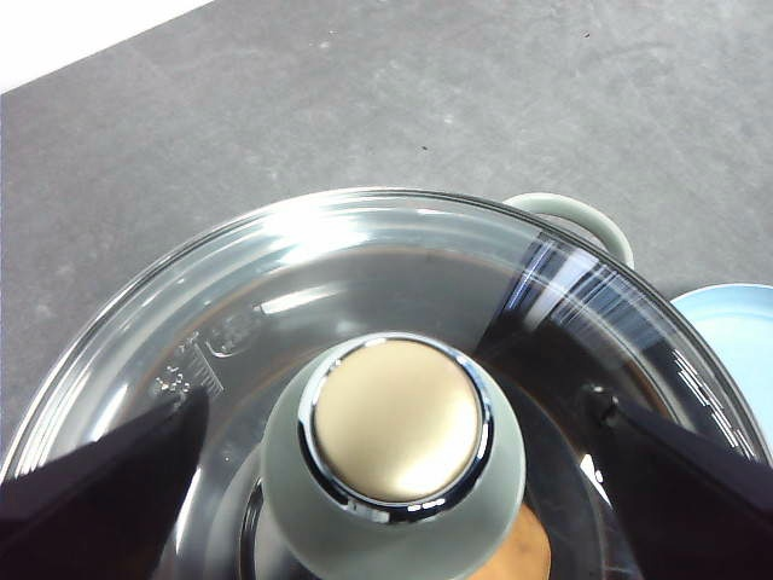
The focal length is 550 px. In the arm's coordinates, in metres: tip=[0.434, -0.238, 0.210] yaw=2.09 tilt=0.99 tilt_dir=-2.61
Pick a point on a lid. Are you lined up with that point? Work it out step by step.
Lid: pixel (309, 272)
Spot straight below the gripper: (394, 401)
Gap right in the image: about -0.036 m
Gap up in the image: about 0.085 m
Image right, in the arm's axes = (cos(yaw), sin(yaw)) = (cos(2.09), sin(2.09)) = (-0.496, 0.868)
Image up, in the arm's axes = (-sin(yaw), cos(yaw)) = (-0.868, -0.496)
Move = gap right * image right + gap up * image up = -0.036 * (-0.496, 0.868) + 0.085 * (-0.868, -0.496) = (-0.056, -0.073) m
Target = tip + move = (0.434, -0.238) + (-0.056, -0.073) = (0.378, -0.311) m
Length of the move = sqrt((-0.056)^2 + (-0.073)^2) = 0.092 m
Lined up (within 0.02 m)? 0.092 >= 0.02, so no
